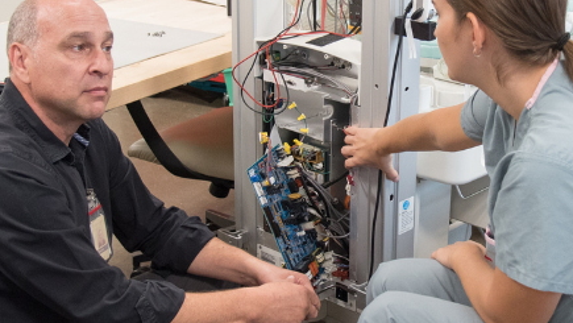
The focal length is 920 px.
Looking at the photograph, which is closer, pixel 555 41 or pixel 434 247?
pixel 555 41

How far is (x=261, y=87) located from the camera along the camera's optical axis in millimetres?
2116

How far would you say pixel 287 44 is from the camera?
201cm

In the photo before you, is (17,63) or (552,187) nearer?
(552,187)

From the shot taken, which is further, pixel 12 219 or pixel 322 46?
pixel 322 46

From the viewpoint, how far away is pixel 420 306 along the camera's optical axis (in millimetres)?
1416

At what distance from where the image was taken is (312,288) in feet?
6.42

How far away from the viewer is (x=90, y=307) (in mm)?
1546

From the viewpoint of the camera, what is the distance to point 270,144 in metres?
2.09

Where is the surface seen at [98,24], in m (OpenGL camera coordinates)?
(-0.33, 0.24, -1.66)

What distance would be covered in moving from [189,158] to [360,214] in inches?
32.7

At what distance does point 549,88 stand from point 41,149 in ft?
2.76

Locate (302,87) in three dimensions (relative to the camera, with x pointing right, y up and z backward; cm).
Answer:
(4, 16, -200)

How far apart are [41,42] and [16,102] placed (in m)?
0.11

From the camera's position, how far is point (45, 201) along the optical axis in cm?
153

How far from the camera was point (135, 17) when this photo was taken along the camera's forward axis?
2.90 m

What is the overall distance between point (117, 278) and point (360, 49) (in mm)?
719

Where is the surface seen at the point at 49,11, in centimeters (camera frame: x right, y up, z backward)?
(-41, 26, -163)

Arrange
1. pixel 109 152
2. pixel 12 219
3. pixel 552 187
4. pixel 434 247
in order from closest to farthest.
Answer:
1. pixel 552 187
2. pixel 12 219
3. pixel 109 152
4. pixel 434 247

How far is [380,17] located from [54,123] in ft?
2.09

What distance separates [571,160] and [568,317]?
0.27m

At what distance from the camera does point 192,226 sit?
1991 mm

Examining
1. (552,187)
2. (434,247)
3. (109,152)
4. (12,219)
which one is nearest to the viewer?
(552,187)
